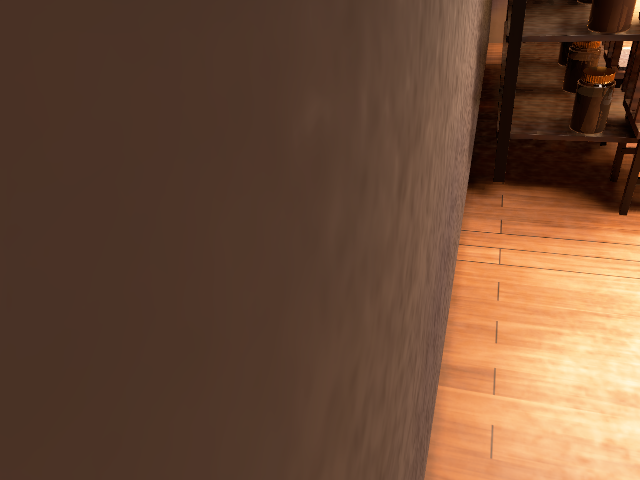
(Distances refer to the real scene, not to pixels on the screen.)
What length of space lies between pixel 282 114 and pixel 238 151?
0.049 metres

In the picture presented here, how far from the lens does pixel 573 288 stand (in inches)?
91.49

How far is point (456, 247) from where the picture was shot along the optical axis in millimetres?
2403

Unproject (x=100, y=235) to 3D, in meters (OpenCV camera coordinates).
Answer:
(-0.057, -0.001, 0.136)

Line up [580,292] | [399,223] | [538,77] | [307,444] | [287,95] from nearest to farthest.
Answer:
[287,95] → [307,444] → [399,223] → [580,292] → [538,77]

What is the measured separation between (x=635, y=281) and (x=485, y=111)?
2.031 m

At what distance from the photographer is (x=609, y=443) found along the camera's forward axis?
1716 millimetres

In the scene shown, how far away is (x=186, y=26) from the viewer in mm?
164

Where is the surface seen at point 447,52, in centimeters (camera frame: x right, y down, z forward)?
(25.2, -37.1, 103.6)

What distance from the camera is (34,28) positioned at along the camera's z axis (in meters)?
0.111

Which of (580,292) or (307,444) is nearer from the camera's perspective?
(307,444)

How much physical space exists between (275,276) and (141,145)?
12.2 cm

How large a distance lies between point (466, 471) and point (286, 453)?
1595mm

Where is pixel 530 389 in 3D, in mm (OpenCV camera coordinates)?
(770, 547, 1915)

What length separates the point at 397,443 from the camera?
843 mm

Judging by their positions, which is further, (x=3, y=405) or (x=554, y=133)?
(x=554, y=133)

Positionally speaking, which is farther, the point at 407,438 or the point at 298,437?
the point at 407,438

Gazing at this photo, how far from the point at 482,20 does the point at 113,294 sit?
10.330 ft

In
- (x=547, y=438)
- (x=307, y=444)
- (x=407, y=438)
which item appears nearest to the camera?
(x=307, y=444)

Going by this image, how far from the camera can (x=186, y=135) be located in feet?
0.558

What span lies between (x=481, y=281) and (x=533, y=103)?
4.254ft

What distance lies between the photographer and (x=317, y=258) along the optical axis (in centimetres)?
32.3

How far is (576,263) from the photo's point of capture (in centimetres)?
245.9
